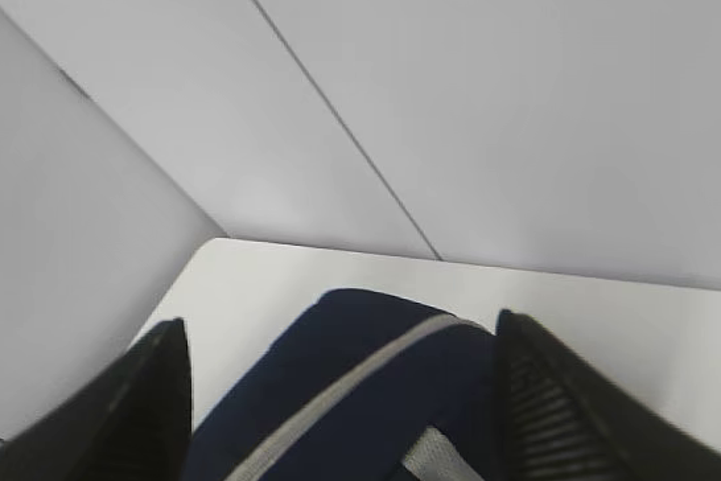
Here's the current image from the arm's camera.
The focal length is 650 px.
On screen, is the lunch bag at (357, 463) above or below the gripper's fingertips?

below

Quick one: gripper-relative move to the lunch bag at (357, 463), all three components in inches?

0.4 in right, 5.4 in down and 4.6 in forward

